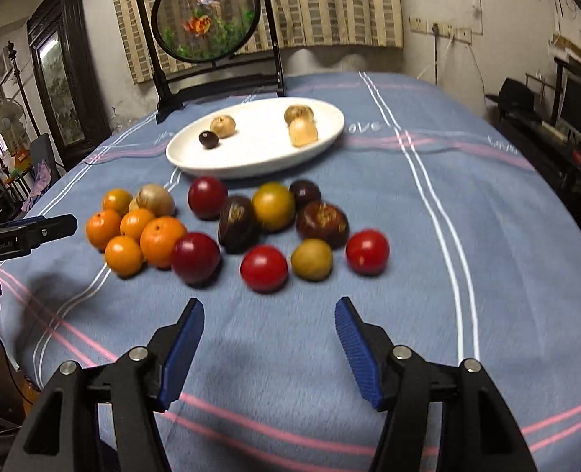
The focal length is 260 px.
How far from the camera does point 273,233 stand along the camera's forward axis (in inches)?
8.54

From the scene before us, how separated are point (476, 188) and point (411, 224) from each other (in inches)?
4.49

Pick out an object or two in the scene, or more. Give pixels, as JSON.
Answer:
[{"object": "white dish", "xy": [190, 160]}]

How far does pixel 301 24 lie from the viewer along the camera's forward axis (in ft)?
2.882

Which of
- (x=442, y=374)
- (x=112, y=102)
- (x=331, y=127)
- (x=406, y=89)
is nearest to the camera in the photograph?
(x=442, y=374)

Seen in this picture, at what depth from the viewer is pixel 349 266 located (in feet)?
0.605

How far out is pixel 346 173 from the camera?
270mm

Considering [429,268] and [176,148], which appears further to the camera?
[176,148]

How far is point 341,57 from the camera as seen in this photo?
3.269 ft

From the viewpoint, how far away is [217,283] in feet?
0.608

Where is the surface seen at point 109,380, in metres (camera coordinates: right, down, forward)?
(-0.057, 0.046, 0.057)

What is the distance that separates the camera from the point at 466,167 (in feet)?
0.827

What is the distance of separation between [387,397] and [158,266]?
7.68 inches

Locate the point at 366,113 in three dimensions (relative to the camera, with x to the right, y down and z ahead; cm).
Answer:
(13.4, -21.1, 39.7)

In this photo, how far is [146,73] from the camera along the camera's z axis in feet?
3.551

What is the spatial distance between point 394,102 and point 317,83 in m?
0.259

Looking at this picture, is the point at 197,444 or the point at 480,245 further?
the point at 480,245

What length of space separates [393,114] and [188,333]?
17.24 inches
